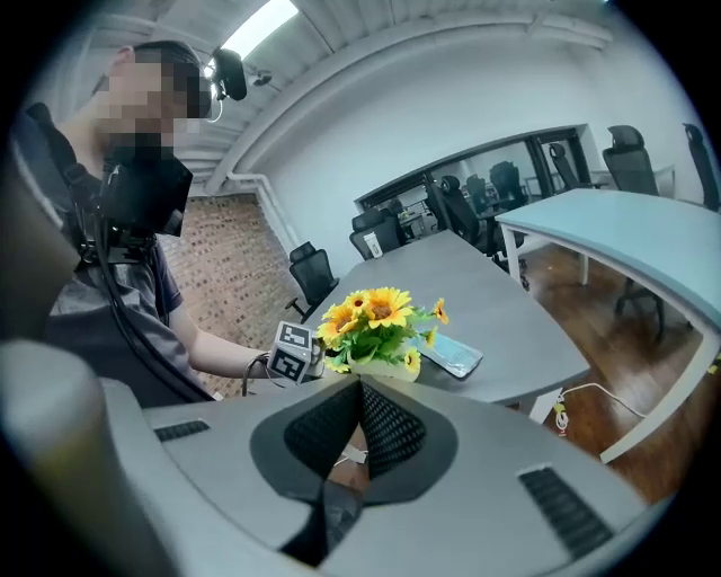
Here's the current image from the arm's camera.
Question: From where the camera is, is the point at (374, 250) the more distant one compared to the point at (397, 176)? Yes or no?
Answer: No

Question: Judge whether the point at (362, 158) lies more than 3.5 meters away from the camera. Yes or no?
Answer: No

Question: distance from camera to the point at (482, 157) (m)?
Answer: 1.44 meters

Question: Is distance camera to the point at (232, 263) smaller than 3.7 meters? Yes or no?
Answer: Yes

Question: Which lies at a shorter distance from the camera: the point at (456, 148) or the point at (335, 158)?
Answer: The point at (456, 148)

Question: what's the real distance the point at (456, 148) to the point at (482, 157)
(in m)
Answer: 0.45 meters

